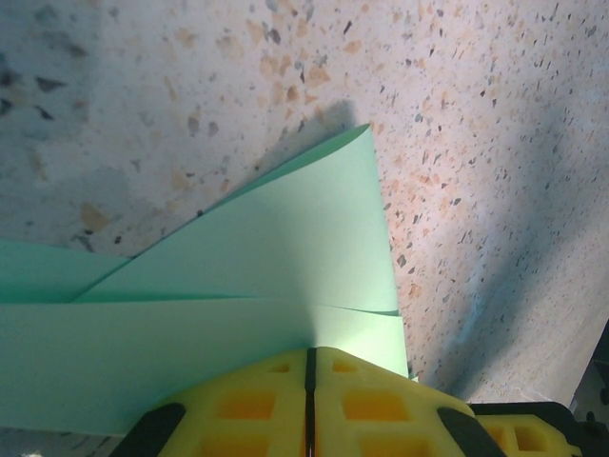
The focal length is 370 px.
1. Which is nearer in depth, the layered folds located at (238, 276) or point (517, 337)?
the layered folds located at (238, 276)
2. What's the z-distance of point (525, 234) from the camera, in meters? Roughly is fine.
0.17 meters
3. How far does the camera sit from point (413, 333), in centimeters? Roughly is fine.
13 centimeters
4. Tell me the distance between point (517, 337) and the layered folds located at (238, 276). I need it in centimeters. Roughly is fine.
21 centimeters
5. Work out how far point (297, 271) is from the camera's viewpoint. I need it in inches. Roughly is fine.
3 inches
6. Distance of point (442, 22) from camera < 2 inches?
no
